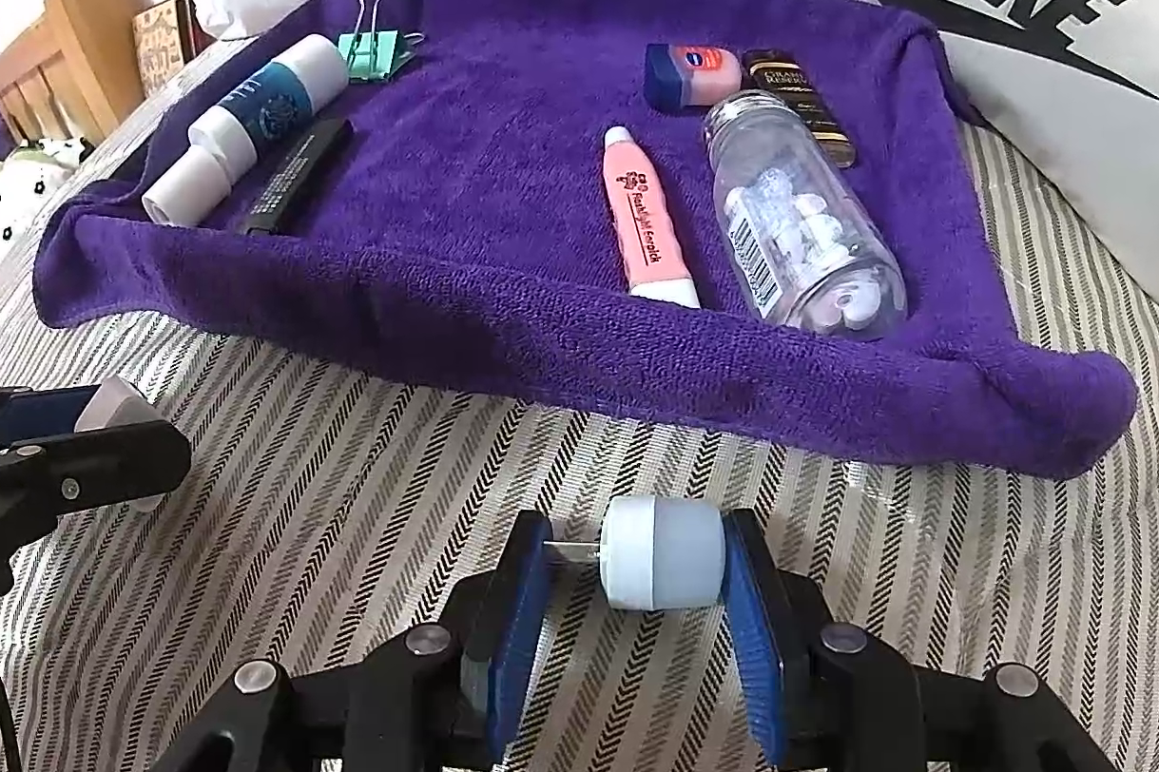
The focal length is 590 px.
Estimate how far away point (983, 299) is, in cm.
11.5
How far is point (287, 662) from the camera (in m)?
0.107
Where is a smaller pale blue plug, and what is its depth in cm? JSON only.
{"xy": [663, 553], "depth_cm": 10.4}
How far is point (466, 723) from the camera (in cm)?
6.5
